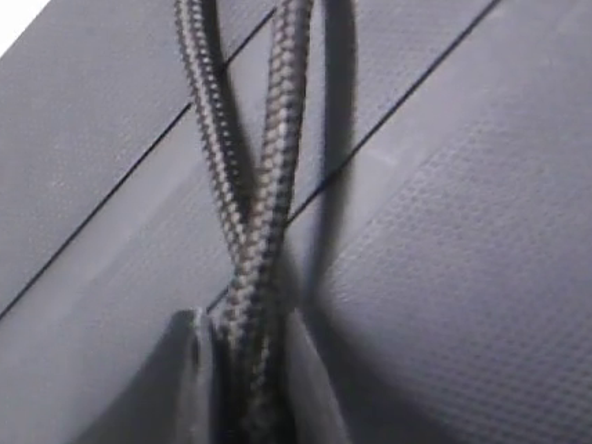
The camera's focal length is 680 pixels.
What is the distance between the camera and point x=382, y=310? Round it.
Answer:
~0.12 meters.
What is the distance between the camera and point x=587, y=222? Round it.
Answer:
~0.11 meters.
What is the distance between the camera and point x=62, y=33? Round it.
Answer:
~0.16 meters.
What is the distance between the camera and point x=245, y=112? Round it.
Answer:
~0.14 meters.
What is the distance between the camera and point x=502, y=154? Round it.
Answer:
~0.12 meters.
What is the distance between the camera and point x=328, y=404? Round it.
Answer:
~0.08 meters.
